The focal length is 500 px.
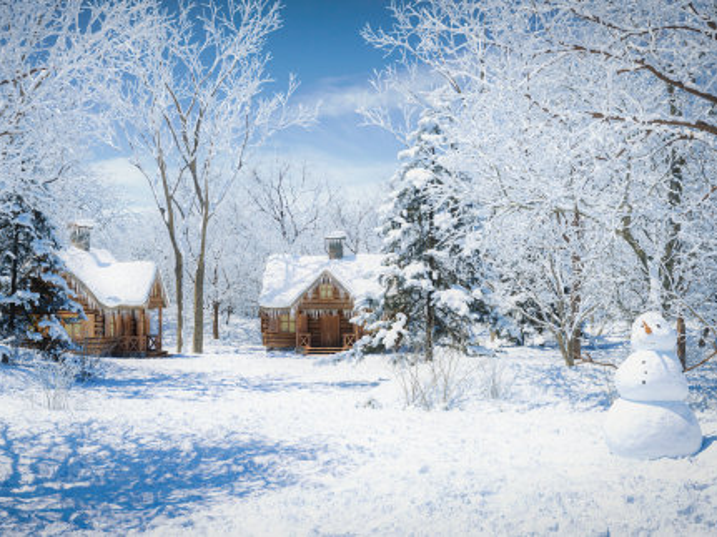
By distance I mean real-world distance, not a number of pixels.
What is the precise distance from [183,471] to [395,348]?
962 cm

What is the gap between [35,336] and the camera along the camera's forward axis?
14.0 metres

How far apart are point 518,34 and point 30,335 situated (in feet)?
48.4

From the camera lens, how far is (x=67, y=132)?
643 cm

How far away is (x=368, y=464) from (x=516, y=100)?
4.82 metres

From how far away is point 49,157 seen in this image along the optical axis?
661cm

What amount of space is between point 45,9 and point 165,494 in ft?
22.5

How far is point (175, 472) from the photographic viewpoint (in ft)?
17.3

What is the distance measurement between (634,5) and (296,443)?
6.54 m

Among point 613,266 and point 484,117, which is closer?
point 484,117

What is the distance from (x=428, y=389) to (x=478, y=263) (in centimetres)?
688

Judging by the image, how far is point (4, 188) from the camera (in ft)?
18.3

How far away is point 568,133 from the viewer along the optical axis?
5967 mm

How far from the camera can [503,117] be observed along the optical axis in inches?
265

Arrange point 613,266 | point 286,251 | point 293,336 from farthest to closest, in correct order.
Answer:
point 286,251 > point 293,336 > point 613,266

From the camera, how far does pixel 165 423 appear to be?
7036 millimetres

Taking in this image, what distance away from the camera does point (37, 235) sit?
47.3 feet

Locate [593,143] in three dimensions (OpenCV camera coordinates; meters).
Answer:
(2.86, -1.54, 6.50)

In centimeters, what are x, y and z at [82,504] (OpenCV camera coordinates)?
(-256, 219, 436)

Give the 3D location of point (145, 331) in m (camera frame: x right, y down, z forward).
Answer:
(-11.26, 3.34, 25.19)

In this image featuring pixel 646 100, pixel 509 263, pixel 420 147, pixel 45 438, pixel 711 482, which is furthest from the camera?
pixel 420 147

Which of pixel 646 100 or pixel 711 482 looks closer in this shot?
pixel 711 482

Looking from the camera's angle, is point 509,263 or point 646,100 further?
point 509,263
